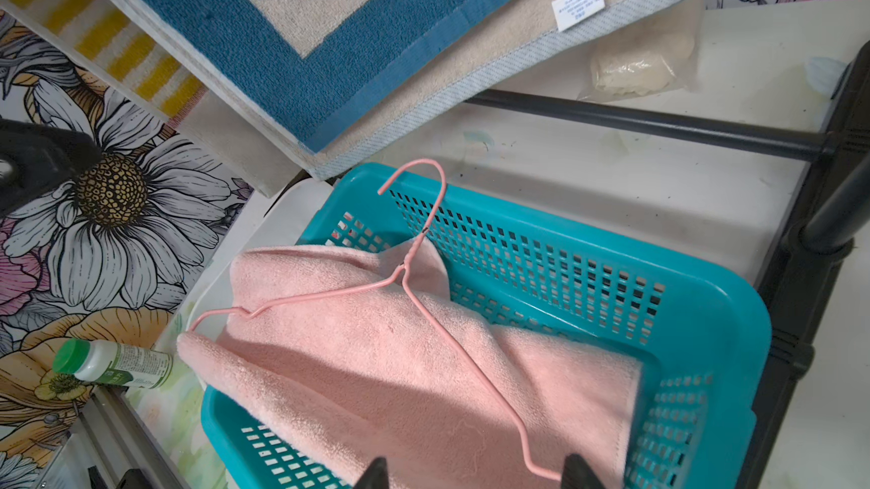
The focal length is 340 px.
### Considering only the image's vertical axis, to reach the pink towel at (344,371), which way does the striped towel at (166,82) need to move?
Down.

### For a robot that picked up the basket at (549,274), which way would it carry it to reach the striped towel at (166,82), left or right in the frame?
Left.

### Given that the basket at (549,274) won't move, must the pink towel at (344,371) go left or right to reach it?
Right.

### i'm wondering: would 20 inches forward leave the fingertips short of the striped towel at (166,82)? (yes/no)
No.

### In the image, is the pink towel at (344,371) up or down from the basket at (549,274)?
Down.

